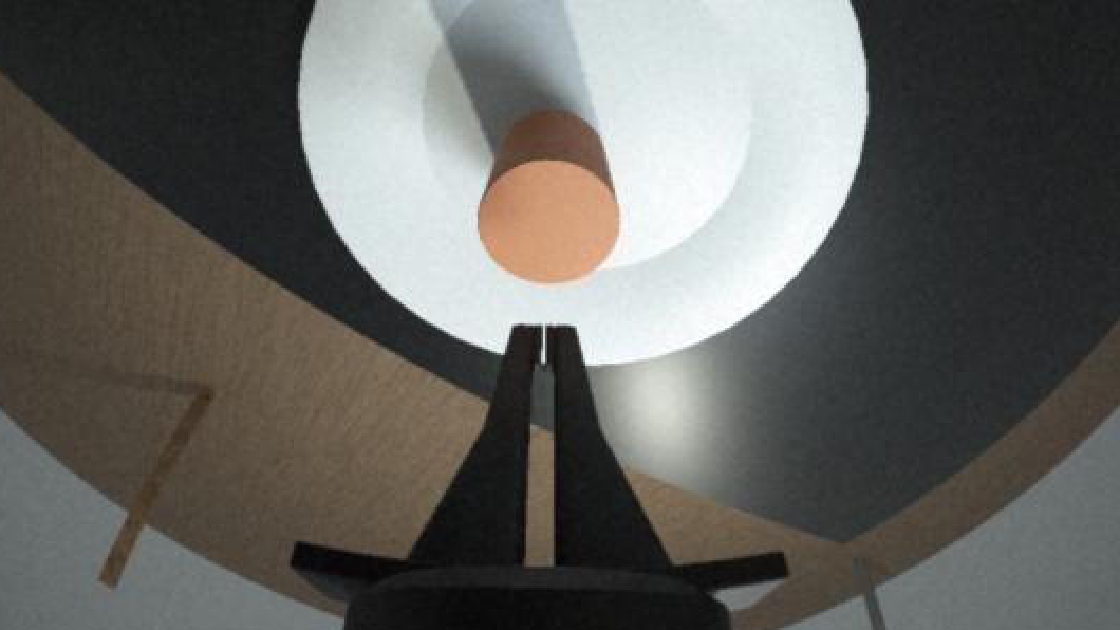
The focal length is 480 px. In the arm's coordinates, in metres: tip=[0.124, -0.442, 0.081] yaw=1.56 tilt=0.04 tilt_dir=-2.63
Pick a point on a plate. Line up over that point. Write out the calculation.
Plate: at (607, 34)
Going straight down, the gripper lands at: (547, 261)
Gap right in the image ≈ 0.021 m
Gap up in the image ≈ 0.070 m
Image right, in the arm's axes = (cos(yaw), sin(yaw)) = (cos(1.56), sin(1.56)) = (0.011, 1.000)
Image up, in the arm's axes = (-sin(yaw), cos(yaw)) = (-1.000, 0.011)
Move = gap right × image right + gap up × image up = 0.021 × (0.011, 1.000) + 0.070 × (-1.000, 0.011) = (-0.070, 0.022) m
Target = tip + move = (0.124, -0.442) + (-0.070, 0.022) = (0.054, -0.420) m
Distance to move = √((-0.070)² + 0.022²) = 0.073 m
Lined up to begin with (within 0.02 m)? 0.073 ≥ 0.02, so no
